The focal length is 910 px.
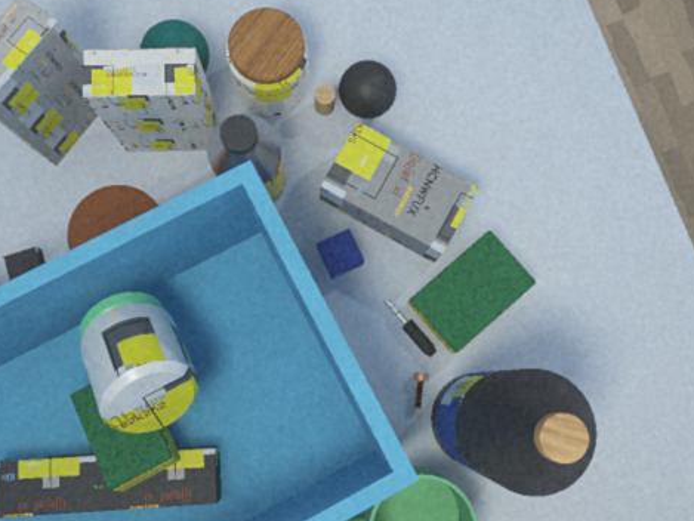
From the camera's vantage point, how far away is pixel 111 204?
34.68 inches

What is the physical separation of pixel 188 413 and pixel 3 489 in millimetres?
172

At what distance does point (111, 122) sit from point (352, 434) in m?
0.360

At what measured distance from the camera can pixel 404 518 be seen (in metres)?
0.850

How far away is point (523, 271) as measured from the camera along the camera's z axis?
2.823 ft

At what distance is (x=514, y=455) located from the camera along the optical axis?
601 mm

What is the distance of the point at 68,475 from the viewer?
81.0 centimetres

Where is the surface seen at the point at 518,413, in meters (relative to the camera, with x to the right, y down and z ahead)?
(0.113, 0.101, 0.601)

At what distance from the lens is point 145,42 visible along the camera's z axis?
84.9cm

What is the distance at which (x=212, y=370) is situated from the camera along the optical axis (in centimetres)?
86.4

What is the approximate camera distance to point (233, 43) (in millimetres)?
801

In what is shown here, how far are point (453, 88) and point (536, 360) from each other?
0.281 m

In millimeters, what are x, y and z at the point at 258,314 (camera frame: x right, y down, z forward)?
(-85, 52, 872)

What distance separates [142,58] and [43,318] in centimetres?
23.1

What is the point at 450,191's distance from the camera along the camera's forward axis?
2.728 feet

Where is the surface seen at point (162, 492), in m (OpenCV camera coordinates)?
(-0.164, 0.205, 0.811)
